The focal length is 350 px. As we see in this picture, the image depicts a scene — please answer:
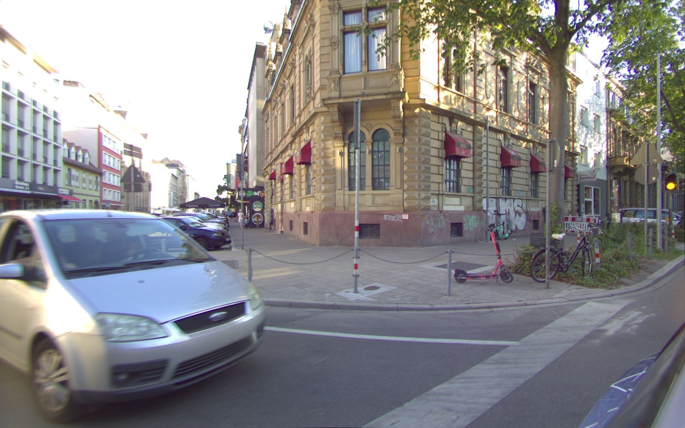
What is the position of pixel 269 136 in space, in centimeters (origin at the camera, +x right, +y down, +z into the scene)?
(-543, -566, 2823)

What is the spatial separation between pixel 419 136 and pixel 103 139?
65.5 metres

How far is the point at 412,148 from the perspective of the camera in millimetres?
12704

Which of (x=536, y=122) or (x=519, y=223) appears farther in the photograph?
(x=536, y=122)

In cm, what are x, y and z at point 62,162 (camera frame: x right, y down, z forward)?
(-3531, -586, 4545)

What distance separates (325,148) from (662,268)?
10528 millimetres

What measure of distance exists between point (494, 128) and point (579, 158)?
1270cm

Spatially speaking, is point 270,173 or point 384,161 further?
point 270,173

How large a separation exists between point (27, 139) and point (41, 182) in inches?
197

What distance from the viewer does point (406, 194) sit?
1280 centimetres

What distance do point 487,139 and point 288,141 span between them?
403 inches

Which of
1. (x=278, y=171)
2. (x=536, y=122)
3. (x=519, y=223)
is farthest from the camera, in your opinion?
(x=278, y=171)

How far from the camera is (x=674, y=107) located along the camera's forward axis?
19646mm

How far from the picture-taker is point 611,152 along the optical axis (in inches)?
1164

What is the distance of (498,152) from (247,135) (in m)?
32.4

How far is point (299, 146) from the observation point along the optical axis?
1745 cm

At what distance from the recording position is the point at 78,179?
50564 millimetres

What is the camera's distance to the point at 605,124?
1135 inches

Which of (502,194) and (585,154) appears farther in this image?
(585,154)

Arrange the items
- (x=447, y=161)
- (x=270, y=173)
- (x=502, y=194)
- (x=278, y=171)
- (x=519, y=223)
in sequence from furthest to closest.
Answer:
(x=270, y=173) > (x=278, y=171) > (x=519, y=223) > (x=502, y=194) > (x=447, y=161)

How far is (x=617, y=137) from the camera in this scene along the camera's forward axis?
3156 centimetres

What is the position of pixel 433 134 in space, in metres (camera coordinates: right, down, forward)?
(3.63, -2.74, 13.44)

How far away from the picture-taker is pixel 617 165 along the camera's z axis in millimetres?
29634
